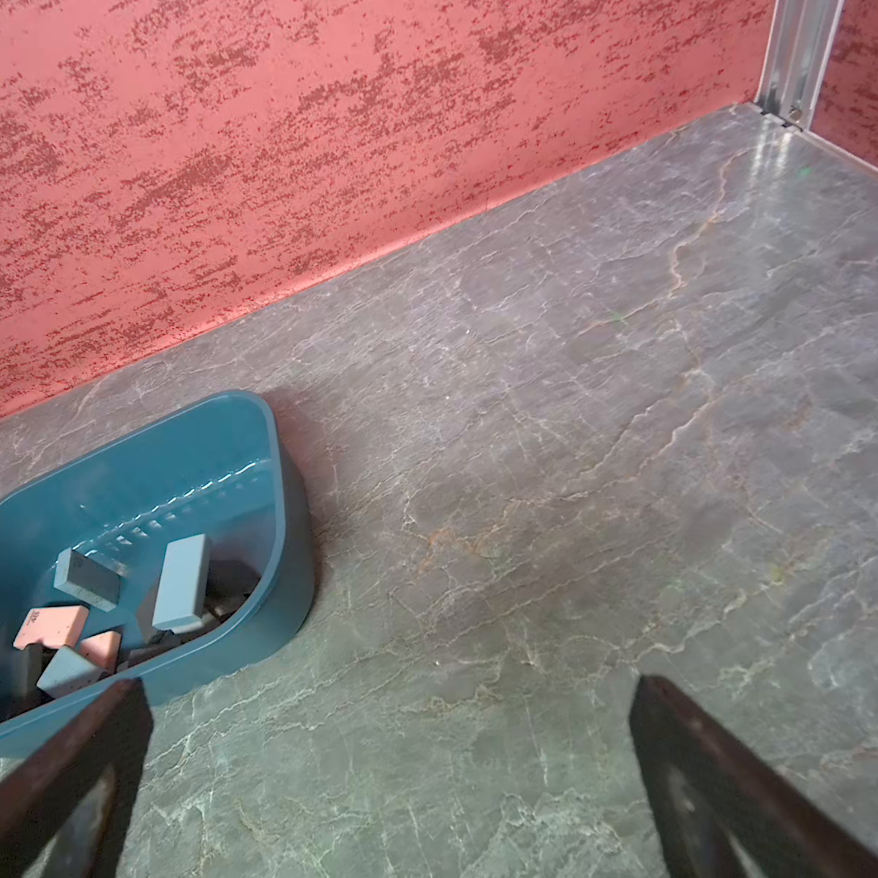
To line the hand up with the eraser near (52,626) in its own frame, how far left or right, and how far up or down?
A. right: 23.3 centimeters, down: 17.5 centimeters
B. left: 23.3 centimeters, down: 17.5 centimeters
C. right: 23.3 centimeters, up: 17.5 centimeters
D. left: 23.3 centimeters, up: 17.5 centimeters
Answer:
B. left: 23.3 centimeters, down: 17.5 centimeters
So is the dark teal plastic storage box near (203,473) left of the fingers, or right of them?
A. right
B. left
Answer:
B. left
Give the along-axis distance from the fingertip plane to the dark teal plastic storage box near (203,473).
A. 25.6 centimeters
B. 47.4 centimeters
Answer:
A. 25.6 centimeters
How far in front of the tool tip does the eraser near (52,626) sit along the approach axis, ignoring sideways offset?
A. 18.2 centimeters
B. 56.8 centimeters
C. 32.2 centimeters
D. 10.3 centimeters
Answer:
A. 18.2 centimeters
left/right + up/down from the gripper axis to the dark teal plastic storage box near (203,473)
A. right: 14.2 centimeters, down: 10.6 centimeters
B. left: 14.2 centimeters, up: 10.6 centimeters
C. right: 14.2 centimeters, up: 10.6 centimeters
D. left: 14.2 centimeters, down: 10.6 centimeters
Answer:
D. left: 14.2 centimeters, down: 10.6 centimeters
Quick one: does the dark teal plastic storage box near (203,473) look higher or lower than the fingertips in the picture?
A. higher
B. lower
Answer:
A. higher
